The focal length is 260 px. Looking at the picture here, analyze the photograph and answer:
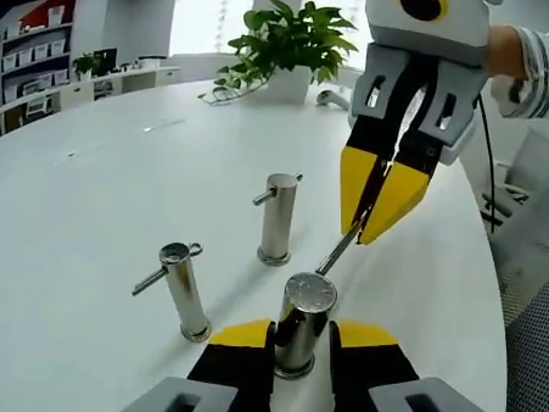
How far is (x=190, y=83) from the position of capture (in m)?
1.095

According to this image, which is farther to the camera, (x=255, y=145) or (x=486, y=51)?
(x=255, y=145)

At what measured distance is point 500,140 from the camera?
146.2cm

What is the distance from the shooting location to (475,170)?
1.773 metres

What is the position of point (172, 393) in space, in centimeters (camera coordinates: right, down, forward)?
(-2.9, 4.9, 5.2)

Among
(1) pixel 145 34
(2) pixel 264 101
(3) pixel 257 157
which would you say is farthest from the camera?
(1) pixel 145 34

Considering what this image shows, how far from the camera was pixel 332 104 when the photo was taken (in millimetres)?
886

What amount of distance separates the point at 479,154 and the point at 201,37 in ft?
11.870

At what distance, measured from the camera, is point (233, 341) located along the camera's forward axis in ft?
0.280

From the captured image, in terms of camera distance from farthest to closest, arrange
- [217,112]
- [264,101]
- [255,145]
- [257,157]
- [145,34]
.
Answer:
1. [145,34]
2. [264,101]
3. [217,112]
4. [255,145]
5. [257,157]

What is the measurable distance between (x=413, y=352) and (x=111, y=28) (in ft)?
18.827

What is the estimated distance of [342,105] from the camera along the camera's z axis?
2.645ft

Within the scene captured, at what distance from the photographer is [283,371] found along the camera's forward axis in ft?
0.370

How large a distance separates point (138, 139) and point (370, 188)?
399 mm

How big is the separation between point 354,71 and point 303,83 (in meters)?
1.690

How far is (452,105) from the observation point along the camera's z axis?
0.372 ft

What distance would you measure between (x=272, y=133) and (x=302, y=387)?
16.51 inches

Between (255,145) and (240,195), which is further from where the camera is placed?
(255,145)

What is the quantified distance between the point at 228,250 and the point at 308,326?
0.390 ft

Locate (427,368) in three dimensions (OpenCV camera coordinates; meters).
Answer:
(0.091, 0.100, 0.113)

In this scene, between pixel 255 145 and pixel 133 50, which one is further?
pixel 133 50

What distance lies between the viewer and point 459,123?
0.351 feet

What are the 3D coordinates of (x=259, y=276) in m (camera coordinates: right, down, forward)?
(-0.011, 0.049, 0.176)
